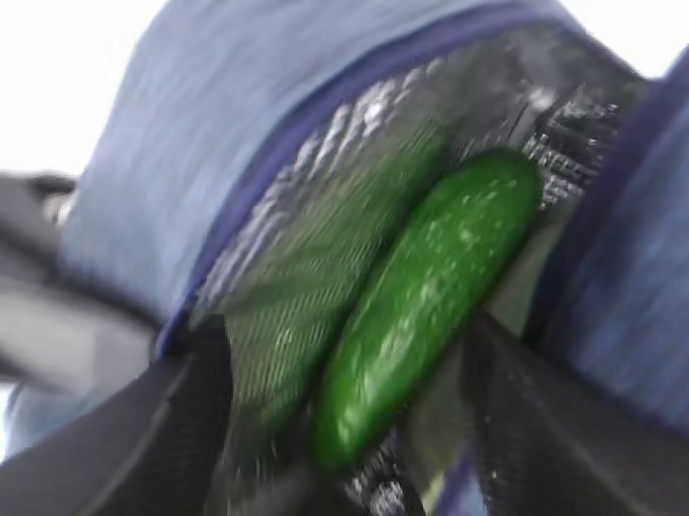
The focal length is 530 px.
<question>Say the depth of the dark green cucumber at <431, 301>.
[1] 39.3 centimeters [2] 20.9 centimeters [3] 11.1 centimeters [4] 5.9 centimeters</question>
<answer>3</answer>
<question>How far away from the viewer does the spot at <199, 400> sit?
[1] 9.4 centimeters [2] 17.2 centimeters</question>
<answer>1</answer>
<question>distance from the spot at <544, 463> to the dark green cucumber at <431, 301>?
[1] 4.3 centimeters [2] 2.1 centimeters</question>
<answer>1</answer>
